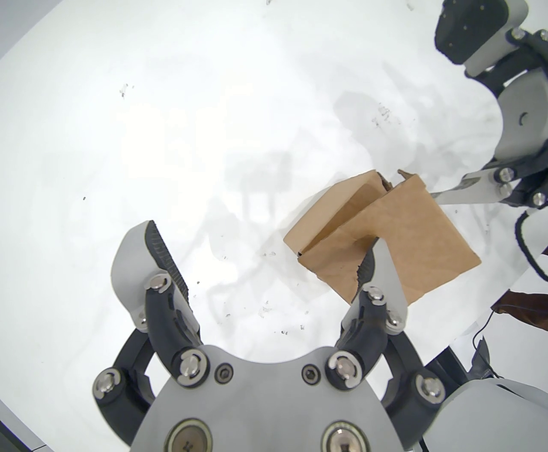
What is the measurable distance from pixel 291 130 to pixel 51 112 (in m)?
0.24

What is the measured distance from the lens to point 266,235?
0.707ft

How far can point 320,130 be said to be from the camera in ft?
0.69

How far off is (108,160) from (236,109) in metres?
0.14

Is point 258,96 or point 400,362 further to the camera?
point 258,96

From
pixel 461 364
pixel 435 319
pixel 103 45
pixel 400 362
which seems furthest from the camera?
pixel 461 364

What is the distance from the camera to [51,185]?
192 millimetres

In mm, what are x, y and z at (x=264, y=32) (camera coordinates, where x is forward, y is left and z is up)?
(195, 1, 199)

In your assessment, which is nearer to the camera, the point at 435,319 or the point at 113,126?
the point at 113,126

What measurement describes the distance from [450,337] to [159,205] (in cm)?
37.9

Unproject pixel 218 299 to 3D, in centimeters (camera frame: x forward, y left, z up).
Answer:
(21.8, 4.9, -7.4)

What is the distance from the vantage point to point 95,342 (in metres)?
0.21

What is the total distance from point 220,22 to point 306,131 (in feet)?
0.45

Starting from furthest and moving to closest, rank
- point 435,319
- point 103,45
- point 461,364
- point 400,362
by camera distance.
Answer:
point 461,364, point 435,319, point 103,45, point 400,362

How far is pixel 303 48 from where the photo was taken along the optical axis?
0.20 m

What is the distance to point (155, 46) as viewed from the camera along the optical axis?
0.617 ft

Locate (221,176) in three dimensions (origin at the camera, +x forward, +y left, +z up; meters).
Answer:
(0.206, 0.044, 0.054)

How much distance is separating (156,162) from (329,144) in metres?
0.18

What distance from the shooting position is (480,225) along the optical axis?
0.764ft

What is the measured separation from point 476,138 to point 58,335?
53.1 cm

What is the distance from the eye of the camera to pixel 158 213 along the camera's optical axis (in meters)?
0.20

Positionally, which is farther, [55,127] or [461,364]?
[461,364]

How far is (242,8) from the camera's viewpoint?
191mm
